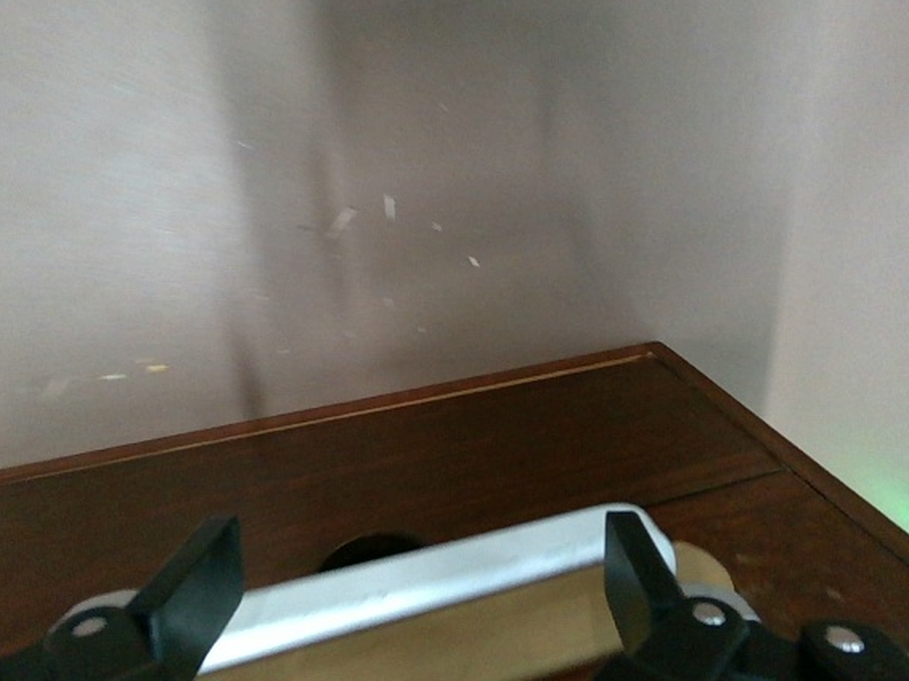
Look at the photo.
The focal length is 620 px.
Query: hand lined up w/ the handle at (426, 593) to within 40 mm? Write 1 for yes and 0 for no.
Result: 1
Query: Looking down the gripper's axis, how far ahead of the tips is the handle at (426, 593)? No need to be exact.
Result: about 0.02 m
